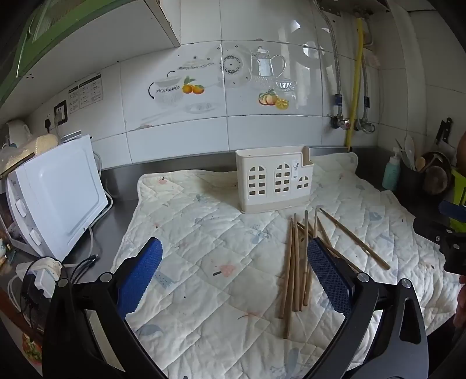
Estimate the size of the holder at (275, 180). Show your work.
Actual size ≈ 15.5 cm
Opposite edges: (273, 147), (278, 209)
Apparent size = √((278 - 273)² + (209 - 147)²) = 62 px
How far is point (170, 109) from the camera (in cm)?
47.8
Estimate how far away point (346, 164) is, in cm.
58.0
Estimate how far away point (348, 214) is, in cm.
38.4
